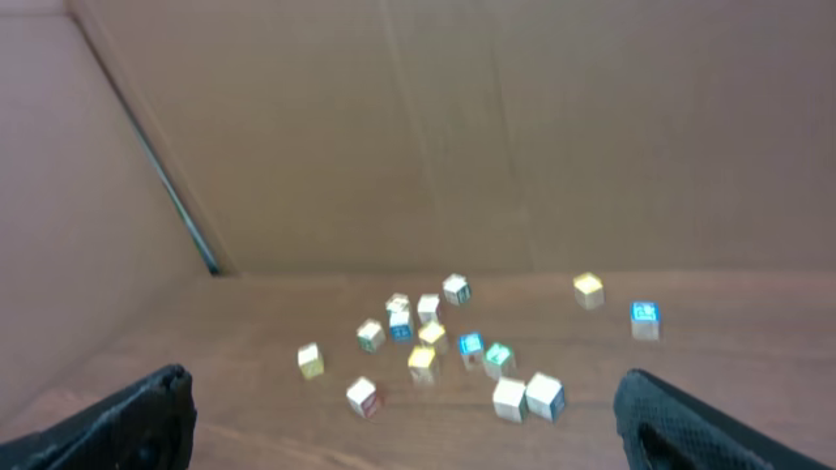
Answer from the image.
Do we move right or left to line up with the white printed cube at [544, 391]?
right
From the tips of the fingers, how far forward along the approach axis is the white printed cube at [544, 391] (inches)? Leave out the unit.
11.1
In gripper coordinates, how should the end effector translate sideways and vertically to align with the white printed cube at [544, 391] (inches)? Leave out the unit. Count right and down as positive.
5.6, 11.1
